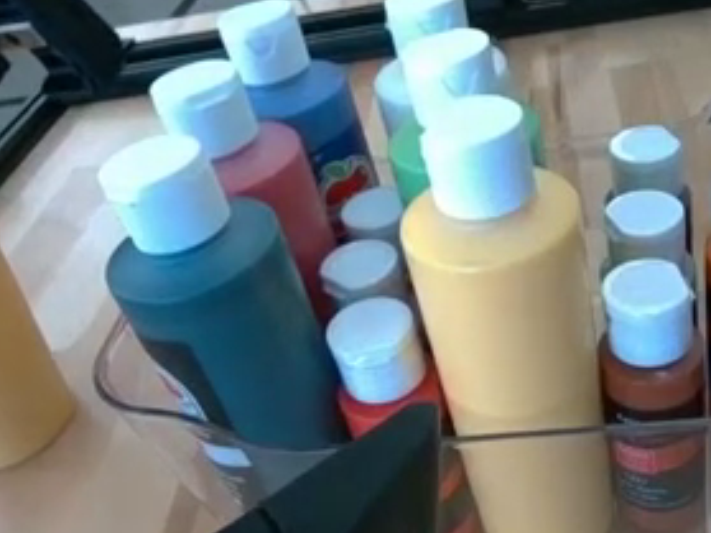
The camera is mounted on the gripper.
Looking through the camera, the bottles seen at <480, 314> is about 21.0 cm away.
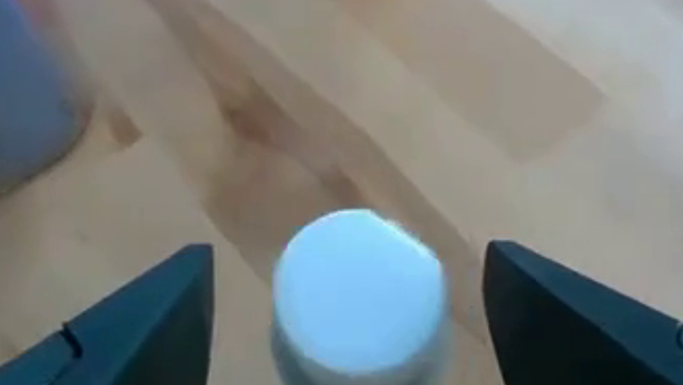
Looking through the camera, the white-capped bottle seen at <357, 323> is about 9.9 cm away.
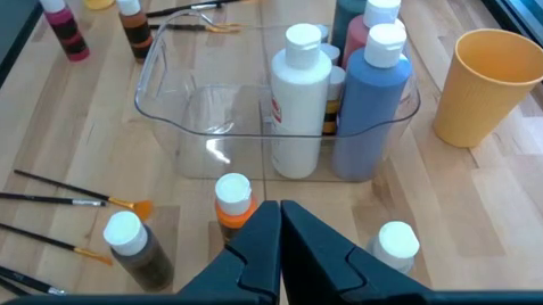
Looking through the camera, the dark bottle seen at <361, 80> is about 29.0 cm away.
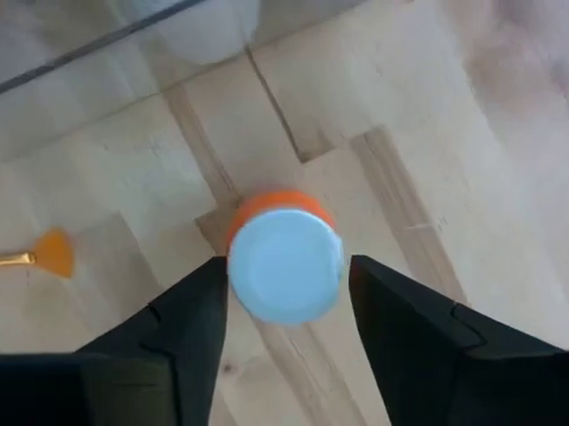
Looking through the camera, the orange bottle seen at <285, 263> is about 9.2 cm away.
